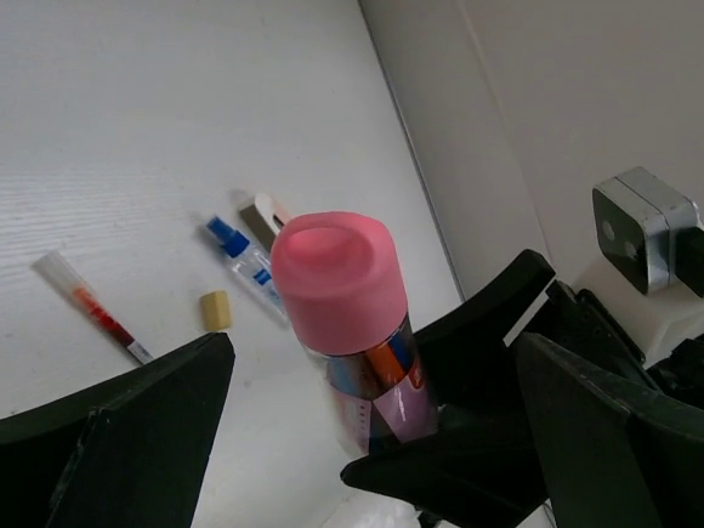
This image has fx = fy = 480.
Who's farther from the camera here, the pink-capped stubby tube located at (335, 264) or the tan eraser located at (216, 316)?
The tan eraser
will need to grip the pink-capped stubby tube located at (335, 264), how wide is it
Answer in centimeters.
4 cm
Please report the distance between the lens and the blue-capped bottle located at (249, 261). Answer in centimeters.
44 cm
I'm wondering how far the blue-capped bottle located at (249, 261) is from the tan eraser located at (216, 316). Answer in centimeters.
6 cm
